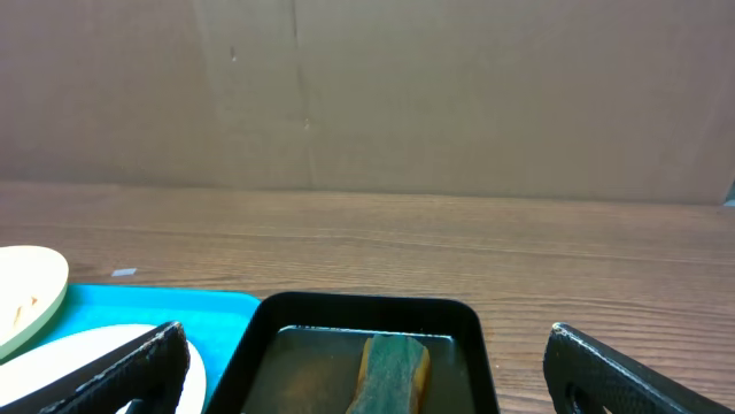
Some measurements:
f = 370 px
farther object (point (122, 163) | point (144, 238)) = Point (122, 163).
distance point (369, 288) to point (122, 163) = 553 mm.
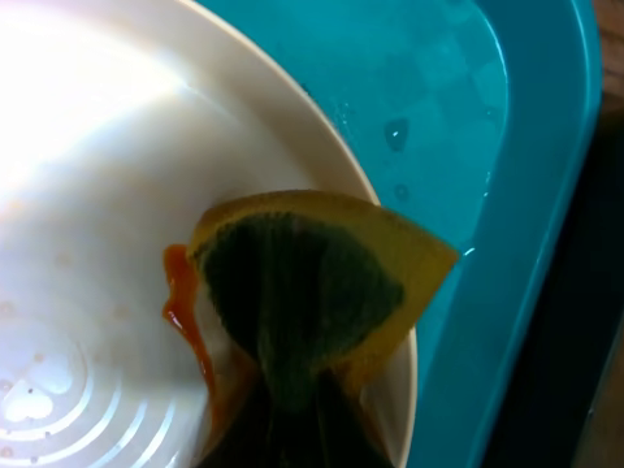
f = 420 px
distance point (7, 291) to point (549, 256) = 133 mm.
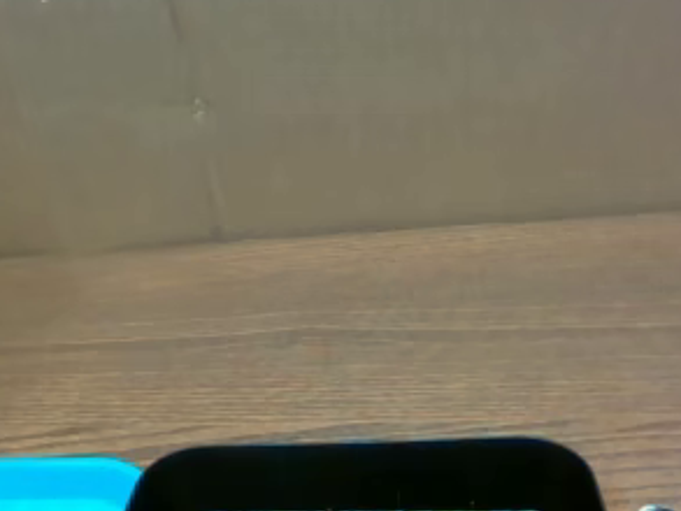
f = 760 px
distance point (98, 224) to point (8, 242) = 95 mm.
